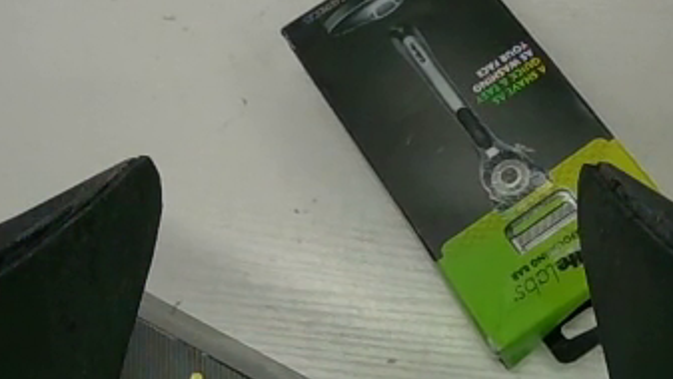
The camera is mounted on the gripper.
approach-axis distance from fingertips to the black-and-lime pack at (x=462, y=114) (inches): 5.4
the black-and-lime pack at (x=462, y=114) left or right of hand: right
